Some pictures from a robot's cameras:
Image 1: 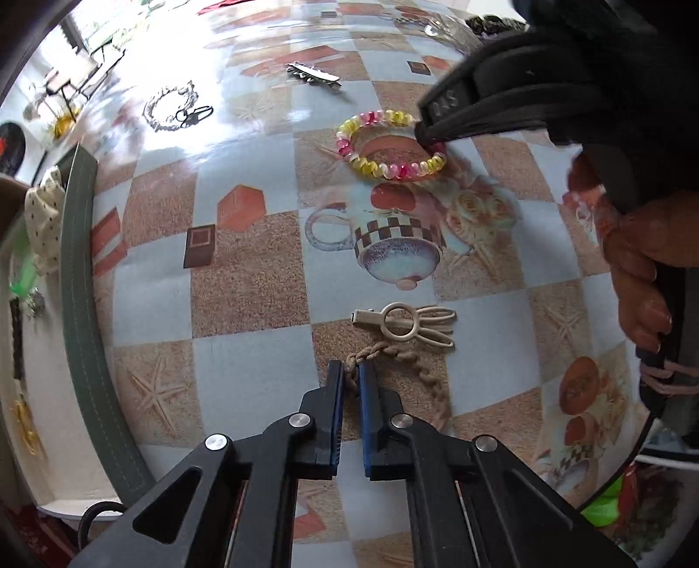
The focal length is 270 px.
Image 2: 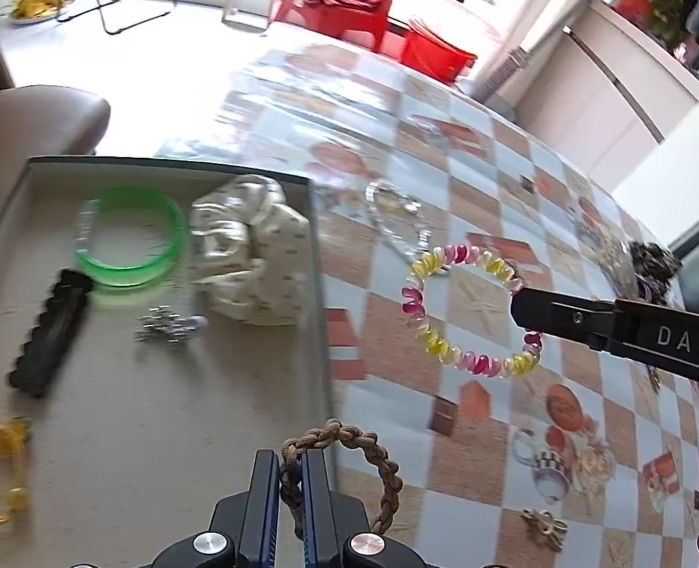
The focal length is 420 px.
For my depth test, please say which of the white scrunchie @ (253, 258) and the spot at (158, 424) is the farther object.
The white scrunchie @ (253, 258)
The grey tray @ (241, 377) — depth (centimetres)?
About 23.1 cm
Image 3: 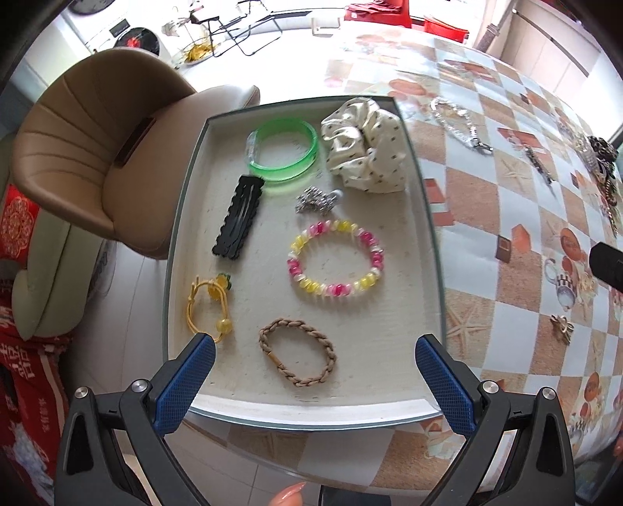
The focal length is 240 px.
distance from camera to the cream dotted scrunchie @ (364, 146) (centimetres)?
About 18.7 cm
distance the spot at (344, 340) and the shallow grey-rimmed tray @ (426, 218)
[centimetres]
About 11.4 cm
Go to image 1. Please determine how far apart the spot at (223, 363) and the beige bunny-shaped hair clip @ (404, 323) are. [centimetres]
About 9.6 cm
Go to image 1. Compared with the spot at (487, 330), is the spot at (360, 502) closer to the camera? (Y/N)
Y
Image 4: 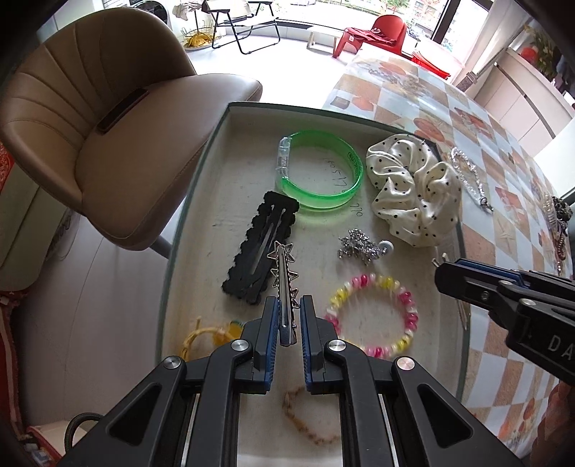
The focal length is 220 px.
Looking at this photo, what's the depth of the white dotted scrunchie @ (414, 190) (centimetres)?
About 15.0 cm
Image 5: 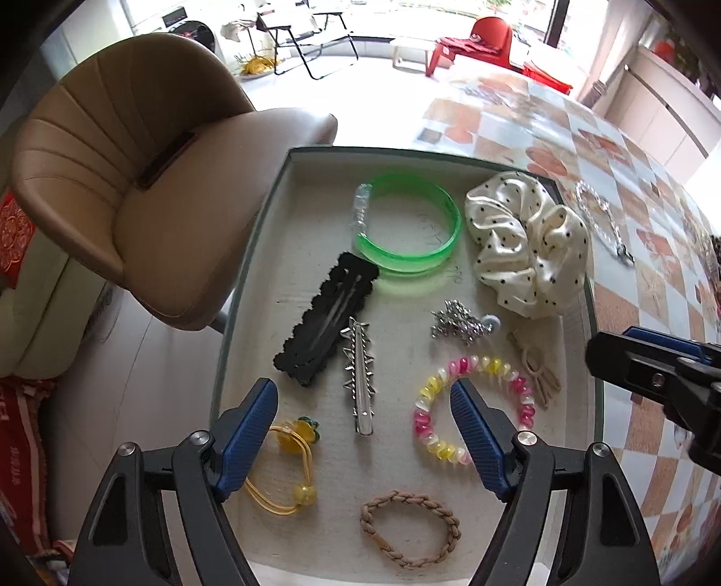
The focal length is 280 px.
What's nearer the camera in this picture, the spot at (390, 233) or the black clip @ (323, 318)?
The black clip @ (323, 318)
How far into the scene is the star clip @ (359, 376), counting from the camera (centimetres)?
About 14.7 cm
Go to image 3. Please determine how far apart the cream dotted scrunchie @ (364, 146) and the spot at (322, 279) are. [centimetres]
About 12.0 cm
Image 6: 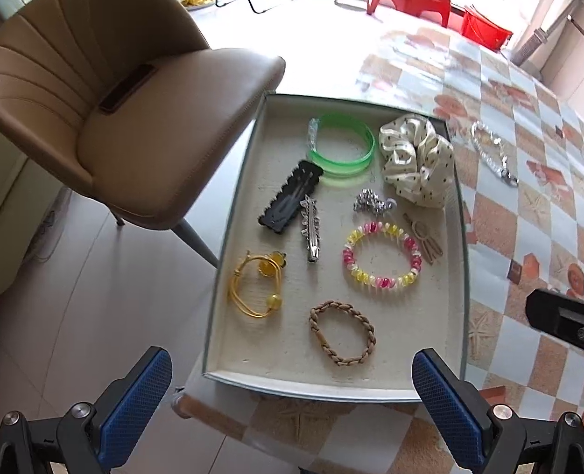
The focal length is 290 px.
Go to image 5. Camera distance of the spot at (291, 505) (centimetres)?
About 12.6 cm
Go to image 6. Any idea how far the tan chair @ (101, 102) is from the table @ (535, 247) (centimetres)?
About 89.8 cm
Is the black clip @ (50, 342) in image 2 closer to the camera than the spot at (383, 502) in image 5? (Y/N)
N
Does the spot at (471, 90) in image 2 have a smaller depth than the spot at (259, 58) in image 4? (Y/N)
N
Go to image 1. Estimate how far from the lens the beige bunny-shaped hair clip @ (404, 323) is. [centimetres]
About 13.3 cm
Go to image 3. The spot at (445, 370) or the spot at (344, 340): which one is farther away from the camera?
The spot at (344, 340)
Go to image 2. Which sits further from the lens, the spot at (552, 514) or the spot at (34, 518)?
The spot at (552, 514)
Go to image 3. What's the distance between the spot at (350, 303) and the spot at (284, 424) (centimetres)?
About 10.5 cm
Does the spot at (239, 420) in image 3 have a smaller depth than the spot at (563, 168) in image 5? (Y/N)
Y
